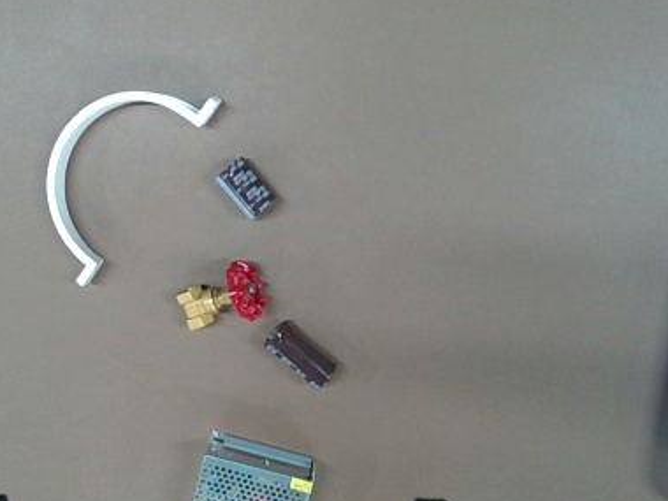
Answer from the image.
Prompt: Give an estimate of the distance between the surface at (428, 273) and the surface at (565, 394). Give it in cm. Number only.
Response: 16.4

Prompt: What is the distance between the camera and the surface at (322, 292) (cm)? Number only.
Response: 60.4

Prompt: Give me the depth of the capacitor near (301, 354). Give it in cm. Number only.
Response: 58.8

